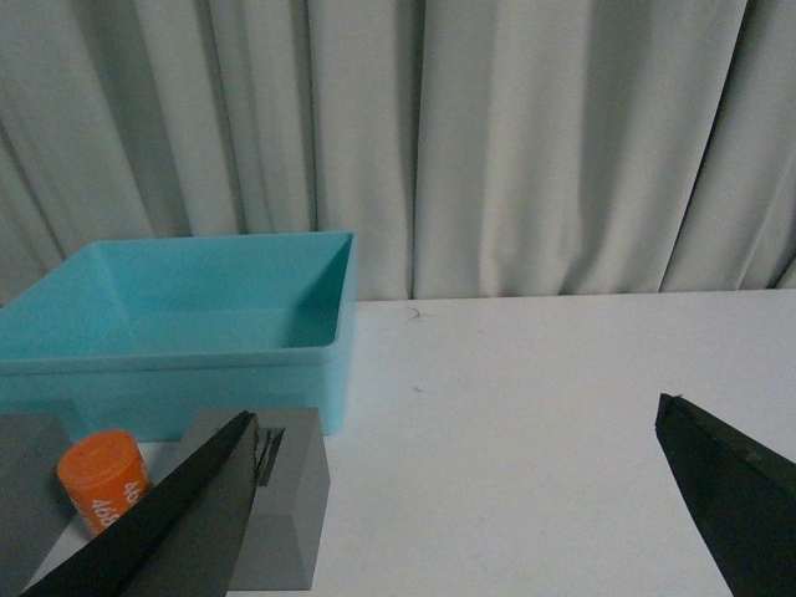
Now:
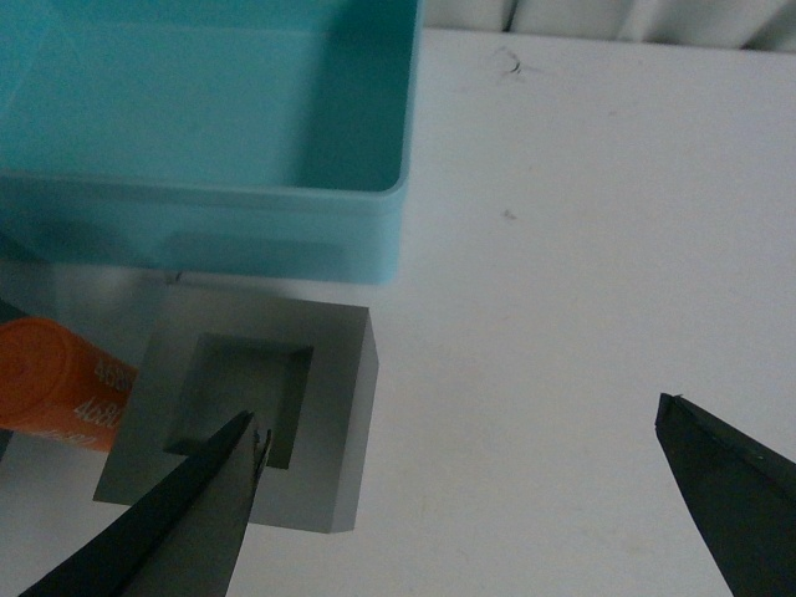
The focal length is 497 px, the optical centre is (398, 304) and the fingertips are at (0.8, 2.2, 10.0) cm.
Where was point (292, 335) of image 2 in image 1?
[272, 422]
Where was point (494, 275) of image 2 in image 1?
[410, 422]
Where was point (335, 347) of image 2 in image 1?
[297, 428]
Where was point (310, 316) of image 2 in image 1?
[283, 414]
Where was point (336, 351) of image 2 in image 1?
[298, 430]
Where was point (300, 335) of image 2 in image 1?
[277, 422]
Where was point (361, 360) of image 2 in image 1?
[312, 434]
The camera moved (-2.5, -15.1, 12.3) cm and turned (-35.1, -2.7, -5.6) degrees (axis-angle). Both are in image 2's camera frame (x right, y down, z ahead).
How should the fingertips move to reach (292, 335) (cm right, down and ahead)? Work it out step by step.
In image 1: (272, 422)
Lens distortion: small
With the camera's turn undone = (272, 422) rotated by (35.1, 2.7, 5.6) degrees = (296, 94)
Shift in y = 94 - 335 = -241 px
Pixels from centre = 94 - 304 = -210 px
Depth = (focal length * move down - pixels from centre * move ahead) / shift = (497 * (-15.1) - (-210) * 12.3) / (-241) = (-7504.7 - (-2583)) / (-241) = -4921.7 / (-241) = 20.4 cm
Right of the camera = (x - centre x) * depth / focal length = (292 - 398) * 20.4 / 497 = -4.4 cm
Down from the camera = (y - centre y) * depth / focal length = (335 - 304) * 20.4 / 497 = 1.3 cm
Offset = (right, down, depth) - fingertips = (-4.4, 1.3, 20.4) - (0.8, 2.2, 10.0) = (-5.2, -0.9, 10.4) cm
Would closing now pinch that exact spot? no
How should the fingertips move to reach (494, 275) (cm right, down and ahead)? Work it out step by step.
In image 1: (410, 422)
Lens distortion: small
With the camera's turn undone = (410, 422) rotated by (35.1, 2.7, 5.6) degrees = (439, 108)
Shift in y = 108 - 275 = -167 px
Pixels from centre = 108 - 304 = -196 px
Depth = (focal length * move down - pixels from centre * move ahead) / shift = (497 * (-15.1) - (-196) * 12.3) / (-167) = (-7504.7 - (-2410.8)) / (-167) = -5093.9 / (-167) = 30.5 cm
Right of the camera = (x - centre x) * depth / focal length = (494 - 398) * 30.5 / 497 = 5.9 cm
Down from the camera = (y - centre y) * depth / focal length = (275 - 304) * 30.5 / 497 = -1.8 cm
Offset = (right, down, depth) - fingertips = (5.9, -1.8, 30.5) - (0.8, 2.2, 10.0) = (5.1, -4.0, 20.5) cm
Would closing now pinch that exact spot? no
